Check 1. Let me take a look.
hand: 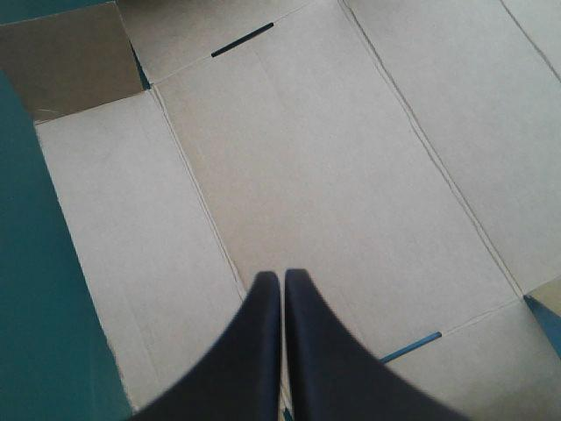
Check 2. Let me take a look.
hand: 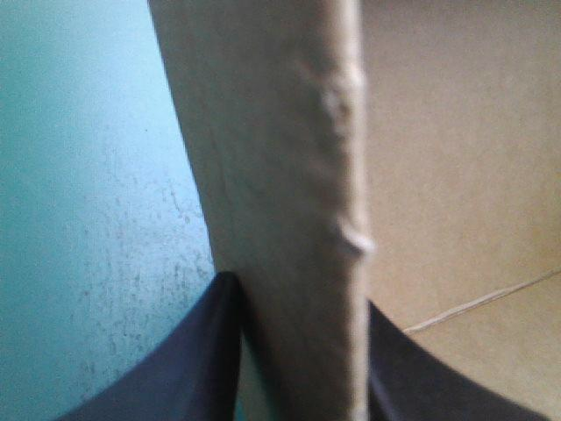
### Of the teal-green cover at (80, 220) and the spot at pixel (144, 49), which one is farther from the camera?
spot at pixel (144, 49)

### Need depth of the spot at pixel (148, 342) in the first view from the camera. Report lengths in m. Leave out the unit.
0.341

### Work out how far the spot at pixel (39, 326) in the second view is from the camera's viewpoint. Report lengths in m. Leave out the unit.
0.334

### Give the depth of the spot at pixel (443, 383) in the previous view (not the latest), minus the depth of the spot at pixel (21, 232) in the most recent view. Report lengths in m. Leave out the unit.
-0.062

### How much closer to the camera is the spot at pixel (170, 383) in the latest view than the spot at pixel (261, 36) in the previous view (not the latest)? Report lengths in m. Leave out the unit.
0.312

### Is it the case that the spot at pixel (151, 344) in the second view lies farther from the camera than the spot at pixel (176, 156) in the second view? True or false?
False.

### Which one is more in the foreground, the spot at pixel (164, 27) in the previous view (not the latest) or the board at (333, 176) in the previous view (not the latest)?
board at (333, 176) in the previous view (not the latest)

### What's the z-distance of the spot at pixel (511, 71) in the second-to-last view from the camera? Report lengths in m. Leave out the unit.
0.334

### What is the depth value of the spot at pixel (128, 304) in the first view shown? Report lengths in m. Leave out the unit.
0.348

